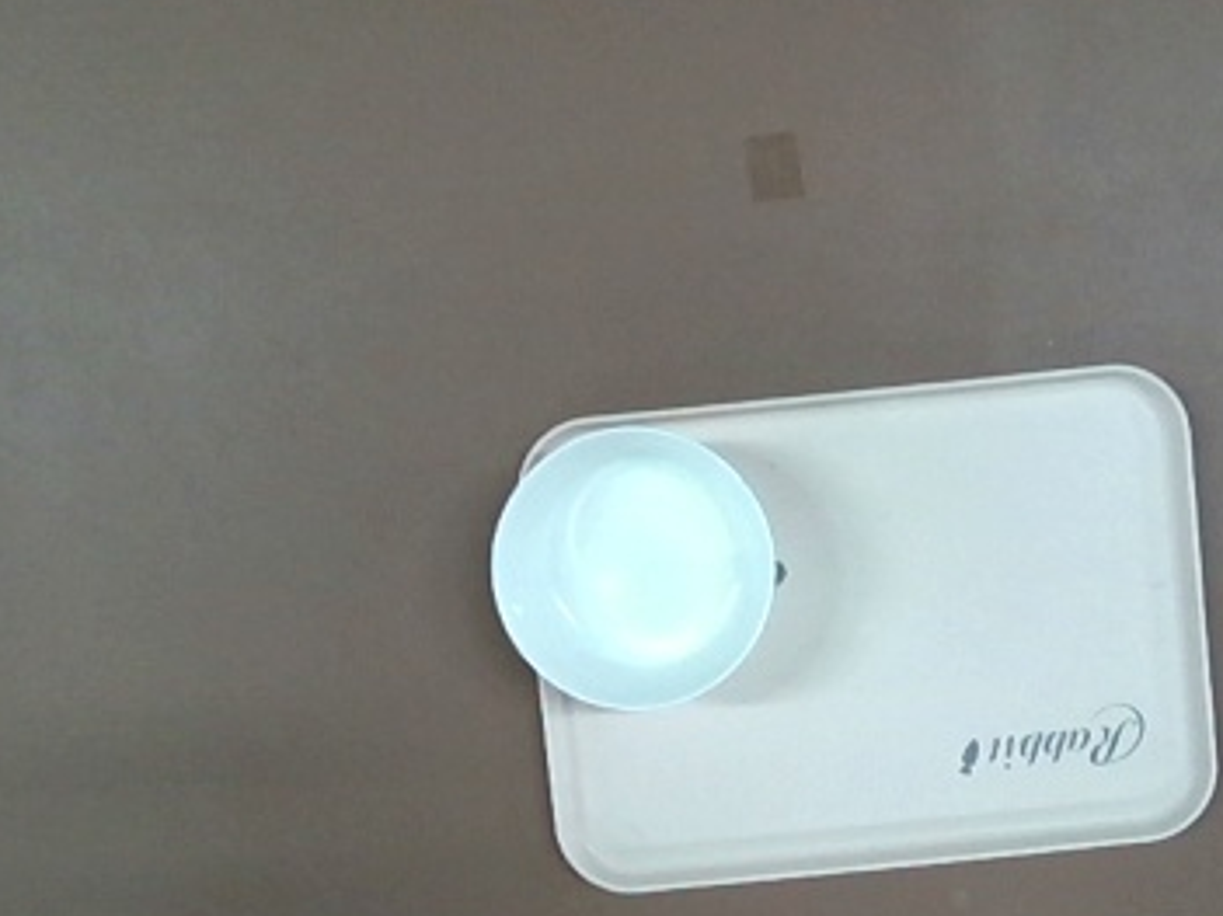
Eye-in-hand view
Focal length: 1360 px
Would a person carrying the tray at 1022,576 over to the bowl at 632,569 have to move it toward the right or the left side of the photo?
left
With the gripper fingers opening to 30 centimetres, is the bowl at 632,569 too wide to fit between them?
no
